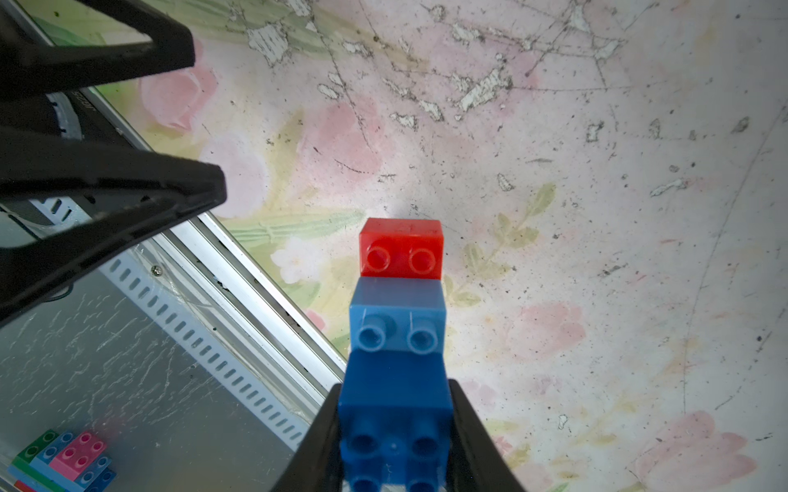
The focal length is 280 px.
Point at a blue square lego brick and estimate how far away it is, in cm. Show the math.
Position in the image: (398, 308)
Opposite edges: (350, 313), (446, 317)
Size in the image = √((446 − 350)² + (317 − 313)²) = 96 px
True size ≈ 3.1 cm
Distance from the camera = focal length × true size ÷ size in the image = 280 × 3.1 ÷ 96 = 9.0 cm
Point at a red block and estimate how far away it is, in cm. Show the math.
Position in the image: (400, 244)
Opposite edges: (359, 246), (442, 250)
Size in the image = √((442 − 359)² + (250 − 246)²) = 83 px
True size ≈ 3.2 cm
Distance from the camera = focal length × true size ÷ size in the image = 280 × 3.2 ÷ 83 = 10.8 cm
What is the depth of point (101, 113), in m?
0.214
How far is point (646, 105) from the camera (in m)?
0.178
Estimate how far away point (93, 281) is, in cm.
26.4
